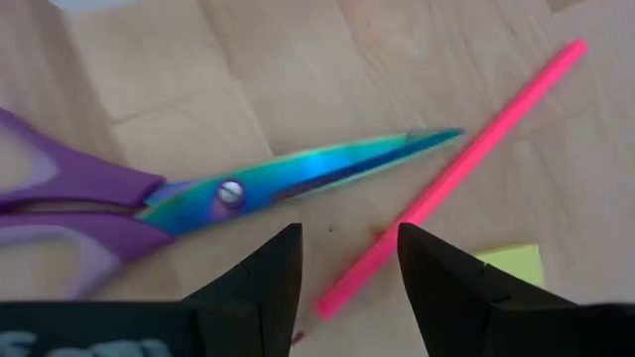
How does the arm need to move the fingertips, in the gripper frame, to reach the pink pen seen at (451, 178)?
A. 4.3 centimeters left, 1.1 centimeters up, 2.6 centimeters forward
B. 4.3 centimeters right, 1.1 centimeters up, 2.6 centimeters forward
B
